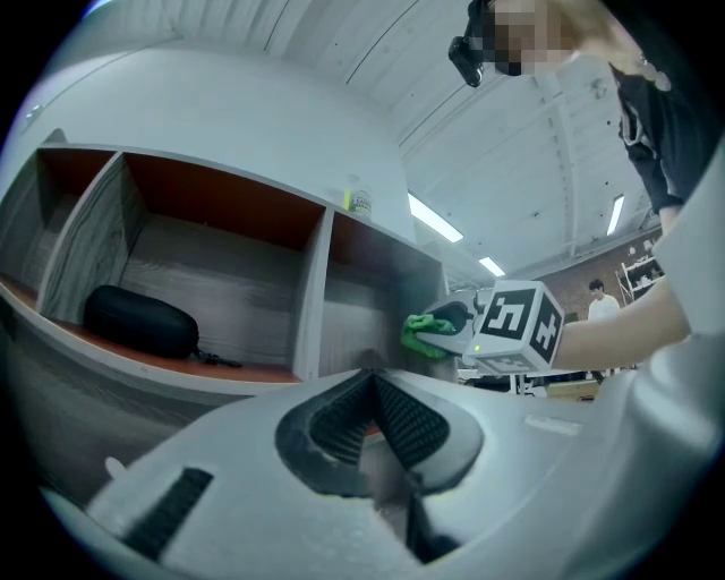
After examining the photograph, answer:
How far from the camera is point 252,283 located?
9.52 inches

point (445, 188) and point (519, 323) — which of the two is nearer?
point (519, 323)

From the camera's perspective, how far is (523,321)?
11.3 centimetres

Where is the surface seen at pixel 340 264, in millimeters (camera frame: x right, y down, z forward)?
(-53, -47, 353)

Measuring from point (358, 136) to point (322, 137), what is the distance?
0.227 m

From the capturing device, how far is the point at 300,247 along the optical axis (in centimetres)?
29.1

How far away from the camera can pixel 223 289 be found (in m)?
0.215

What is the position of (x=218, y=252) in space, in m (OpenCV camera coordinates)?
(-0.236, -0.056, 0.221)

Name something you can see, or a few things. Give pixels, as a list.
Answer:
- black case (138, 322)

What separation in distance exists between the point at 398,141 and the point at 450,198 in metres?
1.053

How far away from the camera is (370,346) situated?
34.0 centimetres

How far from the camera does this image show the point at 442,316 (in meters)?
0.270

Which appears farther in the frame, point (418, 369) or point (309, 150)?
point (309, 150)

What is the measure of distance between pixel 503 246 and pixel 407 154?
8.922 feet

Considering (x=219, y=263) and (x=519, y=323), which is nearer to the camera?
(x=519, y=323)

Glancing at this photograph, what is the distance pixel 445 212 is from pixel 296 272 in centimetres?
254.1

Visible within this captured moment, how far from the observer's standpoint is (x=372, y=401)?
0.328ft

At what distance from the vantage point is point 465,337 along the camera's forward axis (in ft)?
0.654
